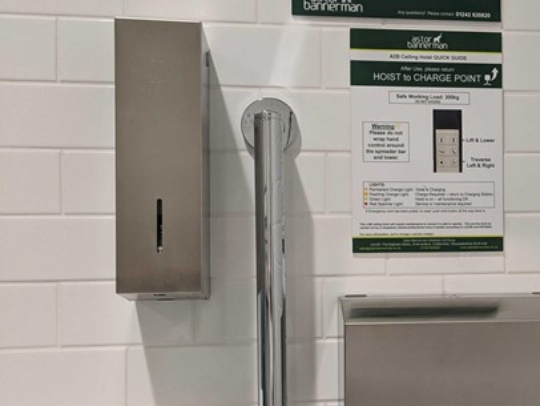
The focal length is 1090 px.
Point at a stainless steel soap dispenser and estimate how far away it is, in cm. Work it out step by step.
Location: (160, 160)
Endpoints: (160, 21), (162, 298)
Span in the image = sqrt((162 - 160)^2 + (298 - 21)^2) = 277 px
Physical span: about 31.9 cm
Depth = focal length * physical span / span in the image = 1090 * 31.9 / 277 = 125.5 cm
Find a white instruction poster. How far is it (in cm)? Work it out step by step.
Location: (427, 141)
Endpoints: (422, 32), (430, 250)
Span in the image = sqrt((430 - 422)^2 + (250 - 32)^2) = 218 px
Physical span: about 28.7 cm
Depth = focal length * physical span / span in the image = 1090 * 28.7 / 218 = 143.5 cm
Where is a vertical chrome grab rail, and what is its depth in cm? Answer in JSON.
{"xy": [273, 393], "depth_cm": 129.0}
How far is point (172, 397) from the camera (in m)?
1.377
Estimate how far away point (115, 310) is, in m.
1.366
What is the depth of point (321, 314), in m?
1.412
